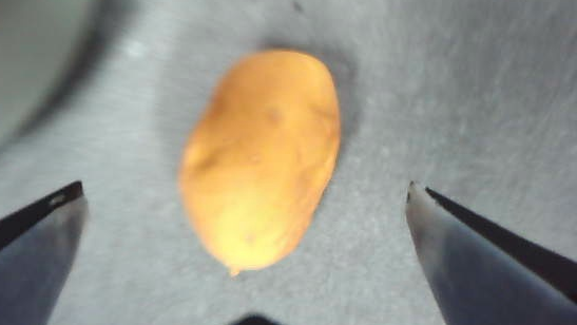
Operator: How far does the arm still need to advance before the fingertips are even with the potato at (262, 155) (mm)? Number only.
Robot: 47
